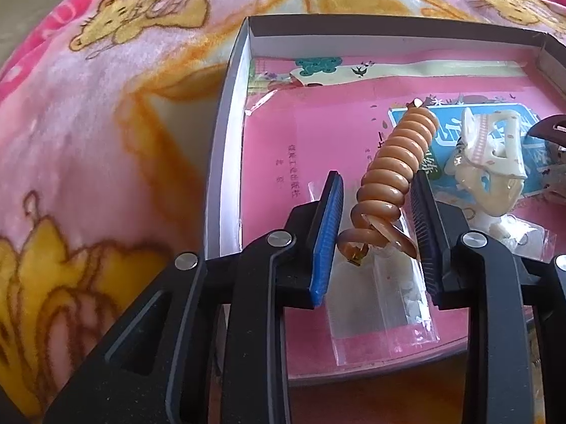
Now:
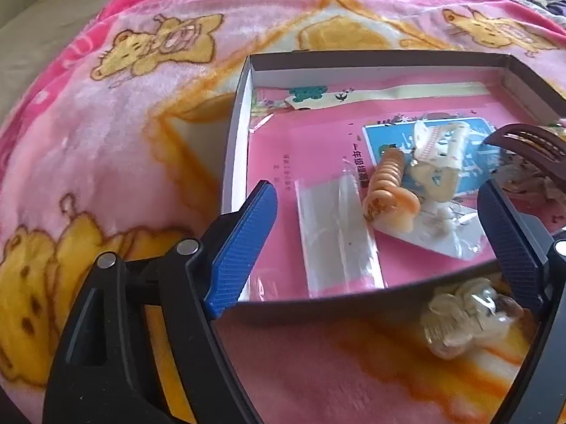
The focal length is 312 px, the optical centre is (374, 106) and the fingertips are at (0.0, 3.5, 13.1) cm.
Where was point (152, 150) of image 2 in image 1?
[125, 137]
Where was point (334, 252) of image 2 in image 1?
[367, 291]
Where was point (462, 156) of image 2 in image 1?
[521, 156]
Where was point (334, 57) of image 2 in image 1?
[350, 21]
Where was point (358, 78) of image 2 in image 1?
[379, 49]
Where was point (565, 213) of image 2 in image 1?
out of view
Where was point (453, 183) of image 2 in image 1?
[509, 191]
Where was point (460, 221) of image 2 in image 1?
[518, 240]
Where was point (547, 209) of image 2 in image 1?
out of view
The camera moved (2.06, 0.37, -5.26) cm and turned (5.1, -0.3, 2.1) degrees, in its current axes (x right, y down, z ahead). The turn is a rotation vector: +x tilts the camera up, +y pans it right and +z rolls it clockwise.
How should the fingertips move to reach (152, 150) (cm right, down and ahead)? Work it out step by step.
In image 1: (125, 137)
Lens distortion: too large to triangulate
Depth by eye ≈ 20.3 cm
Right of the camera ≈ -18.0 cm
Down from the camera ≈ 3.5 cm
From the fingertips = (right, down, depth) - fingertips = (-18.0, 3.5, 20.3) - (0.0, 3.5, 13.1) = (-18.0, 0.0, 7.2) cm
Between the fingers? no
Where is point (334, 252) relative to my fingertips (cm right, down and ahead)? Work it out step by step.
In image 1: (367, 291)
Lens distortion: too large to triangulate
Depth by eye ≈ 15.2 cm
Right of the camera ≈ -2.1 cm
Down from the camera ≈ 7.8 cm
From the fingertips = (right, down, depth) - fingertips = (-2.1, 7.8, 15.2) - (0.0, 3.5, 13.1) = (-2.1, 4.3, 2.1) cm
Between the fingers? no
